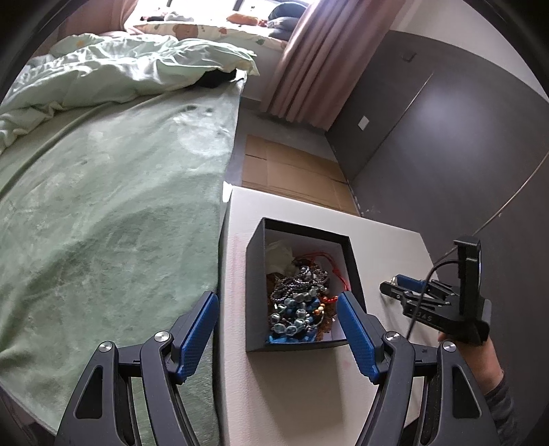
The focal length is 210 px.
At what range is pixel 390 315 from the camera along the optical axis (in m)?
0.26

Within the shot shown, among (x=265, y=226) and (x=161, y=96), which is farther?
(x=161, y=96)

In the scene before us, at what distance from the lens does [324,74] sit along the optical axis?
111.9cm

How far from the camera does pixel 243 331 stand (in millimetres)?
186

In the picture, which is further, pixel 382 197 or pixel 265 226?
pixel 382 197

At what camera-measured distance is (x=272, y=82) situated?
119.2 centimetres

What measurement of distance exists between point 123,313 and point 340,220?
32.7 cm

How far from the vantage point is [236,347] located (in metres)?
0.17

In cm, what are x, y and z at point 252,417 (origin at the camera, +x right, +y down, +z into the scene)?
(-2.1, 16.0, 13.8)

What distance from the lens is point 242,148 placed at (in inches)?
44.10

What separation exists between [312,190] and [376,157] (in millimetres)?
433

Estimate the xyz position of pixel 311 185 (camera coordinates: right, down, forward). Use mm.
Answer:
(195, -293, 1137)

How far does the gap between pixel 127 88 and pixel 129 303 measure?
0.49 m

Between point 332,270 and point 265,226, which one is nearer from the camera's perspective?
point 265,226

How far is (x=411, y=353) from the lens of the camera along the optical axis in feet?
0.20

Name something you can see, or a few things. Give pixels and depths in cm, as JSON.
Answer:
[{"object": "bed", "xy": [103, 206], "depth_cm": 18.9}]

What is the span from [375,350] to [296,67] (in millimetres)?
1573

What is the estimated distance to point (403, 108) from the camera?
32.95 inches
